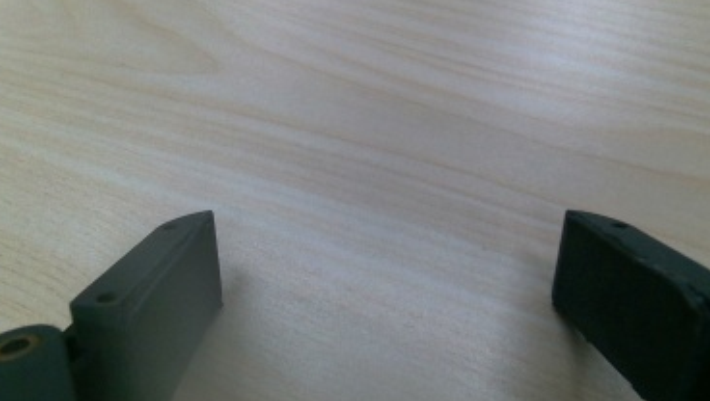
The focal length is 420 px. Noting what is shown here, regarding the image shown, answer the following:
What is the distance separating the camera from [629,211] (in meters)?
0.11

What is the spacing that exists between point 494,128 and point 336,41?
0.203ft

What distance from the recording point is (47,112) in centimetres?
13.0

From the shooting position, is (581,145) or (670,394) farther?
(581,145)

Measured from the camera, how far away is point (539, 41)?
147 mm

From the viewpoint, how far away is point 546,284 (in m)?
0.10

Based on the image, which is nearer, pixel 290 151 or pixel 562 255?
pixel 562 255

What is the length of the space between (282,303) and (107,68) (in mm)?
103

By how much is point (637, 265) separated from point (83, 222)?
12.7 centimetres

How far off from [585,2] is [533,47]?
3.4cm

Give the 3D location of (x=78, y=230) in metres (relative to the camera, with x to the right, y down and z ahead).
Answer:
(-0.074, 0.008, 0.111)

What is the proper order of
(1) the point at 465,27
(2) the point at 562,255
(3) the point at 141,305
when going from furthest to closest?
(1) the point at 465,27 > (2) the point at 562,255 > (3) the point at 141,305

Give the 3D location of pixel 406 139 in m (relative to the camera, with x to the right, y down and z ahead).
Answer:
(0.015, -0.018, 0.126)

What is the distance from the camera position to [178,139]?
4.93 inches

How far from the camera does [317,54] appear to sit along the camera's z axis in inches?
5.64

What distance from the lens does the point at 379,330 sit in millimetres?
98

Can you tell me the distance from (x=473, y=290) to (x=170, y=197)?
84 mm

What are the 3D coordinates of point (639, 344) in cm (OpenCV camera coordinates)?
(4.6, 2.3, 6.8)

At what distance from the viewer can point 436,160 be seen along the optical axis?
122 millimetres

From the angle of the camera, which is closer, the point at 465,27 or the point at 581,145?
the point at 581,145

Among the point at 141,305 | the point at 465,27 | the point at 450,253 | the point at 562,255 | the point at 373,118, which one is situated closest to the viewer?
the point at 141,305

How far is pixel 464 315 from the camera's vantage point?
0.10 m

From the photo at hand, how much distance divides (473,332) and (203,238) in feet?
0.21
